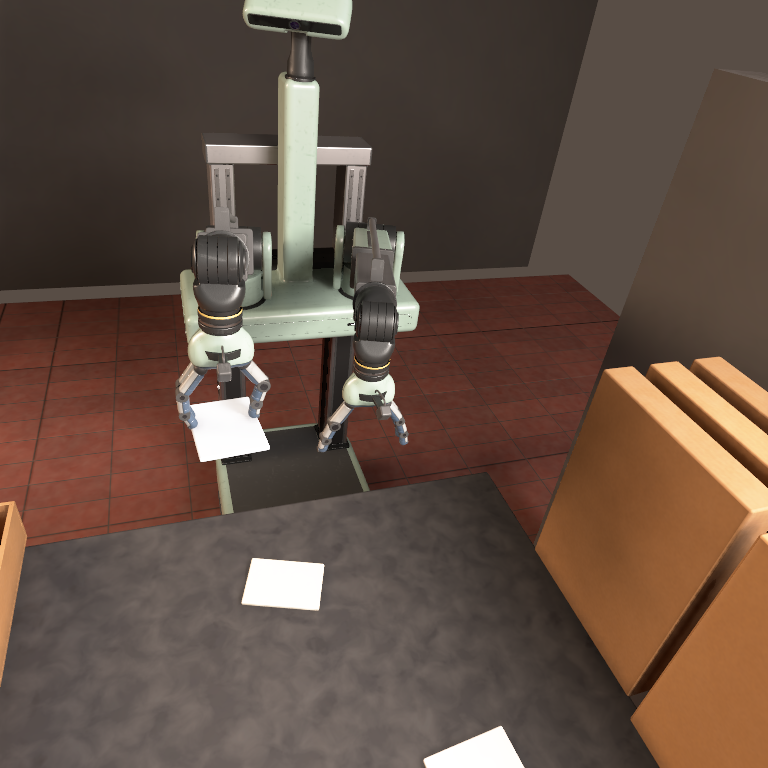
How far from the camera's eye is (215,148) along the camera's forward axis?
1465mm

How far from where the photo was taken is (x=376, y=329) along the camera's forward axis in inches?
36.23

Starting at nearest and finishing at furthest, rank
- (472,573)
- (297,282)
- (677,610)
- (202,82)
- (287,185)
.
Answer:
(677,610)
(472,573)
(287,185)
(297,282)
(202,82)

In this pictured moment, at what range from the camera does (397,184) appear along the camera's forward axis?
3668 millimetres

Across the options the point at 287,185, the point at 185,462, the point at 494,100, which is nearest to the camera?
the point at 287,185

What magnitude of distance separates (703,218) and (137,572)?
1396 millimetres

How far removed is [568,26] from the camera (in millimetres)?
3432

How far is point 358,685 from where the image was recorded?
990mm

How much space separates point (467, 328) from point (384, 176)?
41.10 inches

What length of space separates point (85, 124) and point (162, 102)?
0.389 metres

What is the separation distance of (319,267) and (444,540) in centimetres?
85.2

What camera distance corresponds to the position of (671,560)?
89.3 cm

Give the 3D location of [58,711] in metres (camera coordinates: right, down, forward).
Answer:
(-0.491, 0.494, 0.910)

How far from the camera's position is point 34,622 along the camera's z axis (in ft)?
3.342

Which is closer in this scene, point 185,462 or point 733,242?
point 733,242

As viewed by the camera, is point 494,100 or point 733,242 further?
point 494,100

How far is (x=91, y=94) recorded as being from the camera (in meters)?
2.913

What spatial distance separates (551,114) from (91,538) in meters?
3.588

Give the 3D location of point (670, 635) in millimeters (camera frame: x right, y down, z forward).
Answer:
(435, 381, 914)

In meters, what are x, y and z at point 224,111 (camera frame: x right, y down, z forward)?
(-0.830, -1.418, 3.137)

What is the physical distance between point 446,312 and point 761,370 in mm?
2465

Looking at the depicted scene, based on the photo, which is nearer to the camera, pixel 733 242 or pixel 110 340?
pixel 733 242

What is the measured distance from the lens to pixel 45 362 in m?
2.832
